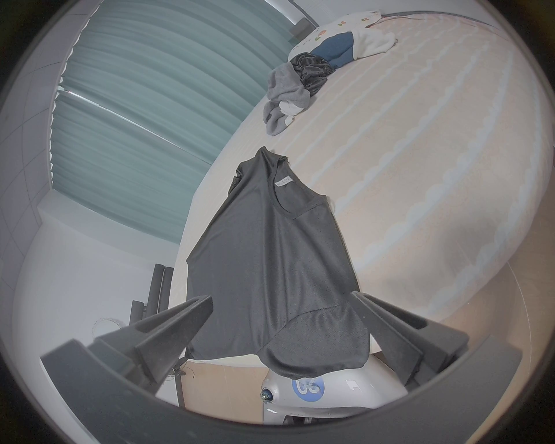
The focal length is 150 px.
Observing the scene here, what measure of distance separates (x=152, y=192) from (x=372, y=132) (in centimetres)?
236.2

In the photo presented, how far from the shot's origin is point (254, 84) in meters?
1.126

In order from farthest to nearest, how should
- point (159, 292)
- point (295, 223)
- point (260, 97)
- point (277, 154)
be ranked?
point (159, 292)
point (260, 97)
point (277, 154)
point (295, 223)

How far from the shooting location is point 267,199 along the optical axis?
1.014 ft

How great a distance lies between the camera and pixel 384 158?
158 mm

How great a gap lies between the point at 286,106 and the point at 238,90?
125.4 centimetres

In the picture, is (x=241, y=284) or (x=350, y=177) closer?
(x=350, y=177)

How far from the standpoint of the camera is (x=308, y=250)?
0.197m

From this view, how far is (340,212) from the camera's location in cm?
18.5

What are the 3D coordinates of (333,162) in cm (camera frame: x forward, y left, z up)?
(22.3, -9.0, 9.6)

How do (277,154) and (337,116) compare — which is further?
(277,154)

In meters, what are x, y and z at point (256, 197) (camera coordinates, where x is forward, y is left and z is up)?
(0.353, 0.049, 0.059)

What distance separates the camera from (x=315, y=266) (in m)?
0.181

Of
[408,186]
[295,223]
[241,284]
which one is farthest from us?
[241,284]

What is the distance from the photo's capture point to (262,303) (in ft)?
0.718

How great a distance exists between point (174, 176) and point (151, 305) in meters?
1.743

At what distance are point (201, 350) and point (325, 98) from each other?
0.747m

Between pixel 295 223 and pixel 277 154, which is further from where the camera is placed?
pixel 277 154

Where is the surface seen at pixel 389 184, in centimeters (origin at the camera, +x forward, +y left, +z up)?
(14.5, -12.9, 4.4)

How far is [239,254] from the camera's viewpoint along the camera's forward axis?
32.1cm

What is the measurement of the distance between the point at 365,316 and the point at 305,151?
0.295 meters

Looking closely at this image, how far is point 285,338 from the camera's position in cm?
16.6

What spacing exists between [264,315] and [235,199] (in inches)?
13.12
